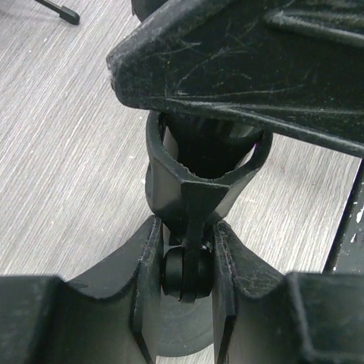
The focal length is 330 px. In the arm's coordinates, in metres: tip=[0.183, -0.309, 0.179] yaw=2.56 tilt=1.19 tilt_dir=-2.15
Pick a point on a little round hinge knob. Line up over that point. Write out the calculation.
Little round hinge knob: at (187, 273)
Where the gripper would land: (183, 223)
Error right in the picture ≈ 0.002 m
Error up in the picture ≈ -0.024 m
Picture right, in the arm's axes = (cos(yaw), sin(yaw)) = (cos(2.56), sin(2.56)) = (-0.836, 0.549)
Picture up, in the arm's axes = (-sin(yaw), cos(yaw)) = (-0.549, -0.836)
Move = error right × picture right + error up × picture up = 0.002 × (-0.836, 0.549) + (-0.024) × (-0.549, -0.836) = (0.012, 0.021) m
Goal = tip + move = (0.183, -0.309) + (0.012, 0.021) = (0.195, -0.288) m
Distance to move = √(0.012² + 0.021²) = 0.024 m
Already lined up (within 0.02 m)? 0.024 ≥ 0.02, so no
